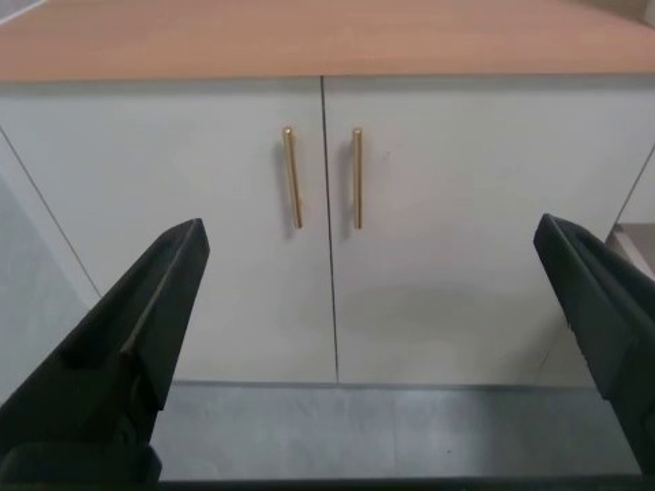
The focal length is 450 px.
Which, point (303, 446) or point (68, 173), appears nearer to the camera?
point (68, 173)

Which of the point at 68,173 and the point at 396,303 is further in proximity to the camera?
the point at 396,303

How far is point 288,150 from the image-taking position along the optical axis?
516mm

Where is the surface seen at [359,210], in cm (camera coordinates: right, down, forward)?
(4.1, -4.6, 57.4)

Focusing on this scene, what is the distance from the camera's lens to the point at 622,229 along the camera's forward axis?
0.642 meters

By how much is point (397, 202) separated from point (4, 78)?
47.9 centimetres

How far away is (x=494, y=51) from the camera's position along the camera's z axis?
1.544 feet

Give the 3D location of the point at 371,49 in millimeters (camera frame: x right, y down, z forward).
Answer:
(47, -207, 469)

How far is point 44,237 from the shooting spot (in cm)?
66.6

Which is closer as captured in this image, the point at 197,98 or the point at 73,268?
the point at 197,98

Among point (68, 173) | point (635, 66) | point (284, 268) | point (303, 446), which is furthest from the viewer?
point (303, 446)

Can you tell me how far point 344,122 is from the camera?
0.519 meters

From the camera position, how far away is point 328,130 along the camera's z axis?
527 millimetres

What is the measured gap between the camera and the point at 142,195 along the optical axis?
1.989 feet

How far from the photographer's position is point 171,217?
2.058 ft

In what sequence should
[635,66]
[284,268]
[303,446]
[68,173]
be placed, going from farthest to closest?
[303,446] → [284,268] → [68,173] → [635,66]

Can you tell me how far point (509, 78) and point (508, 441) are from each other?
75.6 cm

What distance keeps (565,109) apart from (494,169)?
0.337 ft

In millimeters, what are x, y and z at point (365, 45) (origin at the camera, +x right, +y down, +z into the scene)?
(40, -216, 481)

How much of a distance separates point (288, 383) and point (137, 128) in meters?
0.672

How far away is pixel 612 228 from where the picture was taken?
0.615 meters

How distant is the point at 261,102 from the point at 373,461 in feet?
2.404

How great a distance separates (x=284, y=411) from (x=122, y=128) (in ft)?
2.243
